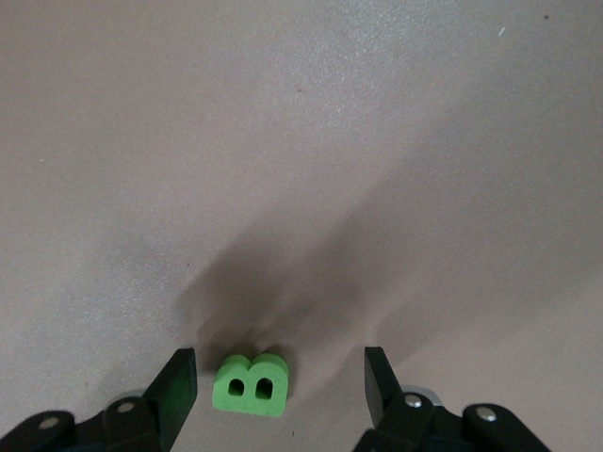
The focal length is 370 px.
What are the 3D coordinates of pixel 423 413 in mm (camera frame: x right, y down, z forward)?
(34, 53, 103)

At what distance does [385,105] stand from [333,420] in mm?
139

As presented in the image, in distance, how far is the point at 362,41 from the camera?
5.59 inches

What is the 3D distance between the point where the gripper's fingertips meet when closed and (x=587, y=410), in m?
0.143

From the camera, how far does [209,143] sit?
14.6 centimetres

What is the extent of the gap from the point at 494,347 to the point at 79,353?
0.599 ft

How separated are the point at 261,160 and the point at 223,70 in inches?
1.49

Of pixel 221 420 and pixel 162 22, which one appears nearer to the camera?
pixel 162 22

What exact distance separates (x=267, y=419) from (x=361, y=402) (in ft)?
0.142

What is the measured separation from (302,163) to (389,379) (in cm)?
8.7

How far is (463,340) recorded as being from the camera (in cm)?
15.9

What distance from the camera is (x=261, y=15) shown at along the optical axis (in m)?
0.140

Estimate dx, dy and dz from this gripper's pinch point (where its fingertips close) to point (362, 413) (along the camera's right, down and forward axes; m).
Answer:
(0.037, 0.025, 0.000)

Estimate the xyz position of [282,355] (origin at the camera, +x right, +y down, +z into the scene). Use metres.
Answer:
(-0.009, 0.056, 0.159)

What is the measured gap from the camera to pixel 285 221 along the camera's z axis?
0.151 metres

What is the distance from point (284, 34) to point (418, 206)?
0.087 meters

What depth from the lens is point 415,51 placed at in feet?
0.468

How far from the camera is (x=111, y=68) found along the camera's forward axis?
0.465 ft

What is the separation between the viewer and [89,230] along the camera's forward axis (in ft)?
0.494

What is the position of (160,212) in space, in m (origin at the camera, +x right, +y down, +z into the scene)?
(-0.059, -0.006, 0.150)

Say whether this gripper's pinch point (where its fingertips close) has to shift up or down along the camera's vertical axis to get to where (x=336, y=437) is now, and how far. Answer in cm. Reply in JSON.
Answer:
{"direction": "down", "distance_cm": 3.6}

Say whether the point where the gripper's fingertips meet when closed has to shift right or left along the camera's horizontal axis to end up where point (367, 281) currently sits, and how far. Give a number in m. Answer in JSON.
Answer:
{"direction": "right", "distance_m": 0.038}

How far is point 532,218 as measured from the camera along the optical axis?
153 mm
